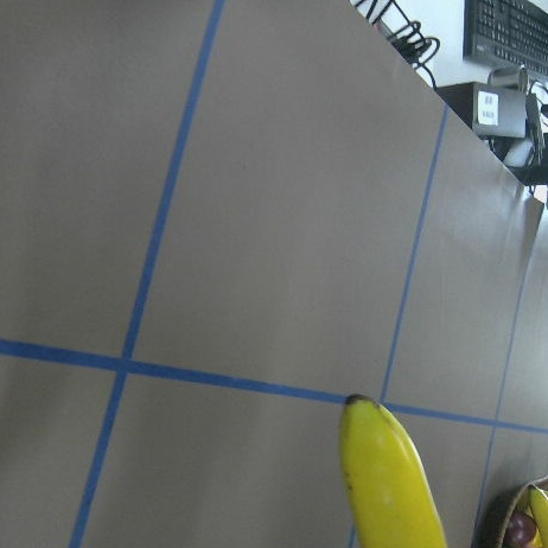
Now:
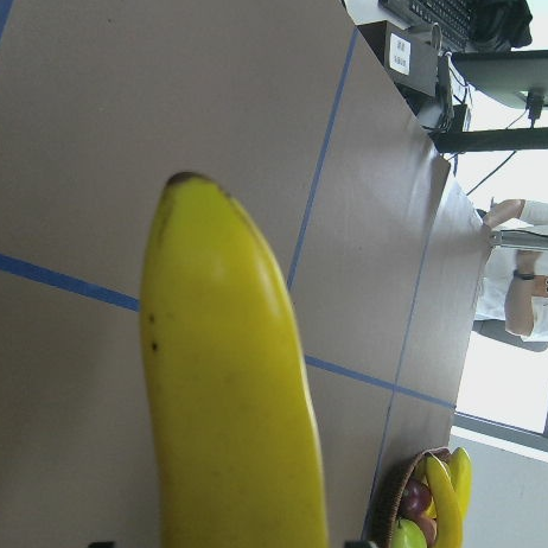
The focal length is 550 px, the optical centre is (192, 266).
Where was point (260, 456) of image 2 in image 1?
out of view
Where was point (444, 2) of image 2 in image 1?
[529, 39]
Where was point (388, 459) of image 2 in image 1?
[491, 491]
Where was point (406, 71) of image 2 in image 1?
[494, 122]
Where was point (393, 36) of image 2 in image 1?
[480, 93]
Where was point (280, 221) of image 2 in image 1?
[384, 293]
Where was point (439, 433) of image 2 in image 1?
[541, 461]
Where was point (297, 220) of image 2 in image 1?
[398, 288]
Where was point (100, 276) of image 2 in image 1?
[242, 370]
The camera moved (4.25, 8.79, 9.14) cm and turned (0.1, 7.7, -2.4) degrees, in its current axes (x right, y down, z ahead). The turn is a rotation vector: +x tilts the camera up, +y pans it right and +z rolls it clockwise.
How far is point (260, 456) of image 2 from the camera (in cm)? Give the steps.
Same point in image 1: out of view, so can't triangulate
Estimated depth ≈ 11.3 cm
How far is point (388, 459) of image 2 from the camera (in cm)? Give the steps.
Same point in image 1: (491, 491)
Lens distortion: small
Without the rotation = (491, 491) rotated by (-0.1, -7.7, 2.4) degrees = (393, 489)
Disparity in y = 489 − 459 = 30 px
Pixels from centre = 489 − 266 = 223 px
Depth = (focal length × move down − pixels from centre × move ahead) / disparity = (550 × 8.79 − 223 × 9.14) / 30 = (4834.5 − 2038.22) / 30 = 2796.28 / 30 = 93.2 cm
